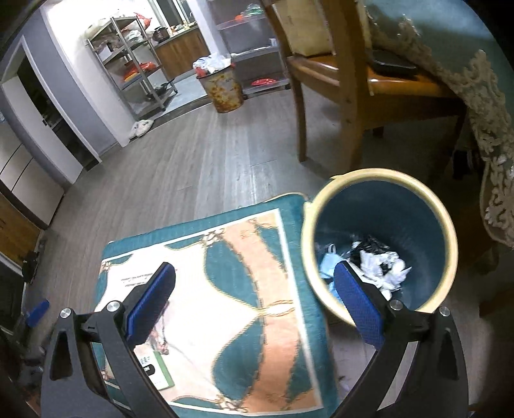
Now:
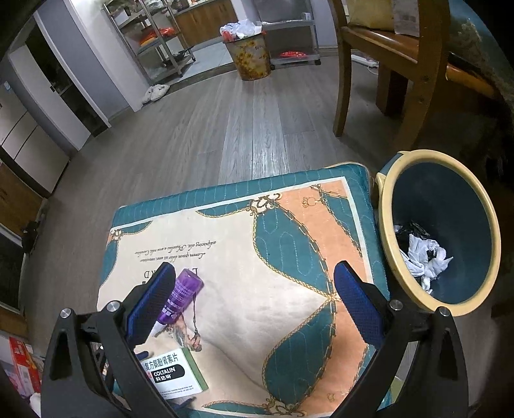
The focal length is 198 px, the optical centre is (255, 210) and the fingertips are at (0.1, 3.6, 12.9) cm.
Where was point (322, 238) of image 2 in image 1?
[254, 263]
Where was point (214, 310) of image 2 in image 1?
[176, 323]
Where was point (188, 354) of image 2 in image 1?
[159, 357]
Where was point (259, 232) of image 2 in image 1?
[208, 260]
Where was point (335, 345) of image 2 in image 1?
[267, 352]
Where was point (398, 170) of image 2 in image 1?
[325, 196]
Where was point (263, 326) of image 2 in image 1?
[212, 335]
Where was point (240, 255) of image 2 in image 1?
[194, 279]
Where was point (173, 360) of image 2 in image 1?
[147, 361]
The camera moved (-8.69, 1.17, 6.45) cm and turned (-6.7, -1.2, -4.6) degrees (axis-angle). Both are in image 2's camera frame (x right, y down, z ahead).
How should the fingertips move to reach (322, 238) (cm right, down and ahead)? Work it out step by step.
In image 1: (254, 263)
Lens distortion: small
Without the rotation = (254, 263) rotated by (6.7, 1.2, 4.6) degrees = (255, 239)
Parallax in x = 255 − 322 = -67 px
Pixels from centre = 255 − 255 = 0 px
Depth = (focal length × move right − pixels from centre × move ahead) ÷ parallax = (198 × (-8.69) − 0 × 6.45) ÷ (-67) = (-1720.62 − 0) ÷ (-67) = -1720.62 ÷ (-67) = 25.7 cm
Right of the camera ≈ 9.1 cm
Down from the camera ≈ 3.7 cm
From the fingertips = (right, down, depth) − fingertips = (9.1, 3.7, 25.7) − (0.1, 3.6, 12.9) = (9.0, 0.1, 12.8) cm
If I closed now, would that point be between the fingertips? no
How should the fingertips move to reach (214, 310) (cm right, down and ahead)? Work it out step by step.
In image 1: (176, 323)
Lens distortion: too large to triangulate
Estimated depth ≈ 24.0 cm
Right of the camera ≈ -5.6 cm
Down from the camera ≈ 13.6 cm
From the fingertips = (right, down, depth) − fingertips = (-5.6, 13.6, 24.0) − (0.1, 3.6, 12.9) = (-5.7, 10.0, 11.1) cm
If I closed now, would that point be between the fingertips? no
